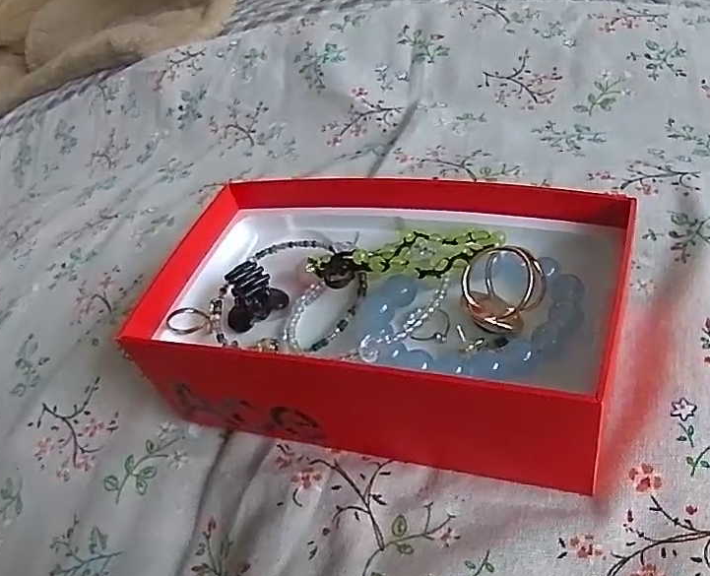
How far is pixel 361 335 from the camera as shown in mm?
206

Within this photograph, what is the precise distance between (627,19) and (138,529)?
0.447m

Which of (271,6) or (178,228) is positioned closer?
(178,228)

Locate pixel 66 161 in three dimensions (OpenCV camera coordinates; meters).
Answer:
(-0.306, -0.148, 0.584)

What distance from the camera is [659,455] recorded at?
7.13 inches

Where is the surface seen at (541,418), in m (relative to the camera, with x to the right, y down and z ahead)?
(0.052, 0.036, 0.161)

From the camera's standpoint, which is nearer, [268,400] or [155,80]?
[268,400]

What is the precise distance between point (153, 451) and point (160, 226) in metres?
0.180

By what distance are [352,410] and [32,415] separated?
7.88 inches

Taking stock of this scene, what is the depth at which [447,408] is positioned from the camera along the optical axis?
6.82 inches

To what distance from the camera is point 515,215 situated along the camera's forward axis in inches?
8.92

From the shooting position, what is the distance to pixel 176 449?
0.256m

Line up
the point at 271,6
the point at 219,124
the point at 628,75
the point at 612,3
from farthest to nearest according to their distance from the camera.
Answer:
the point at 271,6 → the point at 219,124 → the point at 612,3 → the point at 628,75

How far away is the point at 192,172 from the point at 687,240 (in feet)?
1.157

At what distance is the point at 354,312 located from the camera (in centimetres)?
22.2

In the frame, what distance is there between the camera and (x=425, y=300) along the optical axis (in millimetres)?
213

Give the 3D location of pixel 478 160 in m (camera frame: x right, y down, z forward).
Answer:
(0.066, -0.073, 0.337)

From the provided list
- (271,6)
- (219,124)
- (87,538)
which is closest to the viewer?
(87,538)

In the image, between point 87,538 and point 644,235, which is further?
point 644,235

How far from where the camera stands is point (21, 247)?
447 mm

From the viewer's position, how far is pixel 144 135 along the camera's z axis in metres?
0.538

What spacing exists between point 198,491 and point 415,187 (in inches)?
5.89

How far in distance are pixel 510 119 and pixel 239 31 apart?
0.976 feet
